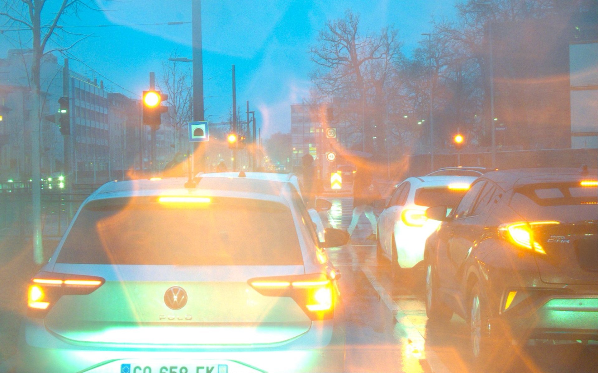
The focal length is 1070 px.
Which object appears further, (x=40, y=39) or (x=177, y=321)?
(x=40, y=39)

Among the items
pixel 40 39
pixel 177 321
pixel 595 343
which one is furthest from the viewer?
pixel 40 39

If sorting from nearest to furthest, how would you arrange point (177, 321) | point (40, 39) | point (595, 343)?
1. point (177, 321)
2. point (595, 343)
3. point (40, 39)

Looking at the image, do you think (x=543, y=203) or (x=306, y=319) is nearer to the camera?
(x=306, y=319)

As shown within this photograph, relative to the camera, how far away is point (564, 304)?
7243 mm

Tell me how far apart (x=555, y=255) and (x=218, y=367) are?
123 inches

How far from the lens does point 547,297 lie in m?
7.33

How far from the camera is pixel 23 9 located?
14338 millimetres

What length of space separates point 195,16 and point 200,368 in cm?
2709

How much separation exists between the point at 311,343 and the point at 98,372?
1033mm

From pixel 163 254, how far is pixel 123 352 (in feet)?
1.67

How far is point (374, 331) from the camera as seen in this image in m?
5.23

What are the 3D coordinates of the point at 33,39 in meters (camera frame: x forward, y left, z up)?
(14.48, 3.57, 1.93)

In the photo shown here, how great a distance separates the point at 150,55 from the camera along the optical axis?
31.5 m

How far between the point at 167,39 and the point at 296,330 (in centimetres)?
2693

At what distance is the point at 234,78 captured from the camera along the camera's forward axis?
31739mm

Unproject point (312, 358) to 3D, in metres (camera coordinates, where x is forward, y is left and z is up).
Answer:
(5.14, -0.07, -0.84)

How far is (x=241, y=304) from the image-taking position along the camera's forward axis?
17.0ft

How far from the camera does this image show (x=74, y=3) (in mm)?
14352

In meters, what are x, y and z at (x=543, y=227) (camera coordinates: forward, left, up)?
(7.37, -1.70, -0.30)

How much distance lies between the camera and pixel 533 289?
731 cm

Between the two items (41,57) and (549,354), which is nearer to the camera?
(549,354)

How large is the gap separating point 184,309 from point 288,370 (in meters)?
0.58
